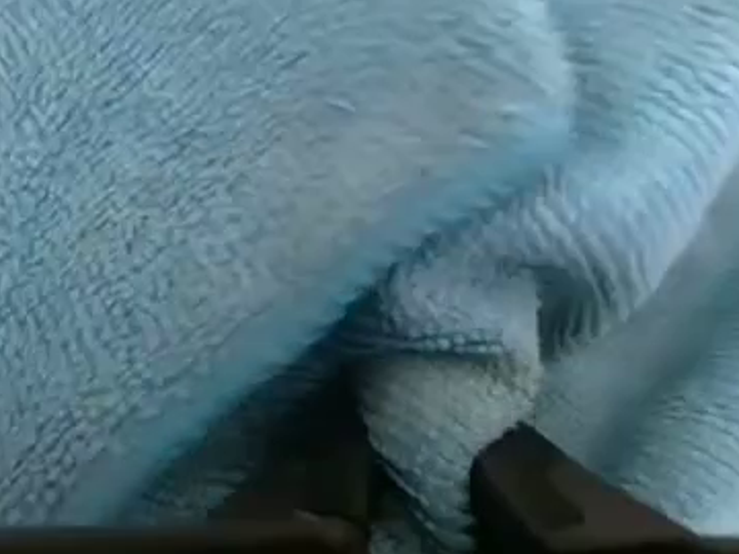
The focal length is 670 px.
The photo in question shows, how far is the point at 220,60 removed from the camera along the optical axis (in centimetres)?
9.5

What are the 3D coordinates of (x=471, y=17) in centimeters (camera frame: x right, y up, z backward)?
(1.3, 3.4, -8.8)

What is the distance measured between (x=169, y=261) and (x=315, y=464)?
0.040 meters

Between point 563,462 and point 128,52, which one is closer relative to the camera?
point 563,462

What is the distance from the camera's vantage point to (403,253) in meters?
0.087

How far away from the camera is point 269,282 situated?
9.1cm

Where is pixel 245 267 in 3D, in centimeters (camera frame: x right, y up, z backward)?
(-1.7, 0.1, -9.2)

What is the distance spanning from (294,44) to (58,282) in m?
0.049

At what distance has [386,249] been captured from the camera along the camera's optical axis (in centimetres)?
8.7

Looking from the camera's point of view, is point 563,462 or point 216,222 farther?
point 216,222

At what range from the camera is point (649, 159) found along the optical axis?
3.59 inches

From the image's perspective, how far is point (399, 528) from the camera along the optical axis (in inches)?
3.21

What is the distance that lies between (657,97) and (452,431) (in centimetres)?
5.3

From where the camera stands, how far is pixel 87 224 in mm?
97

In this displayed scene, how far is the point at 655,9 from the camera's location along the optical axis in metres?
0.094

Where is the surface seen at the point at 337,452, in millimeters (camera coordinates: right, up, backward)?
(-4, -19, -73)

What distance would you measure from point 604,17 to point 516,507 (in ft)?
0.225

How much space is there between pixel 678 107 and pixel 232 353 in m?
0.070

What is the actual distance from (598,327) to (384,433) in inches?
1.44

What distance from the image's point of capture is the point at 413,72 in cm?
8.8

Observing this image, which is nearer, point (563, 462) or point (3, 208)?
point (563, 462)
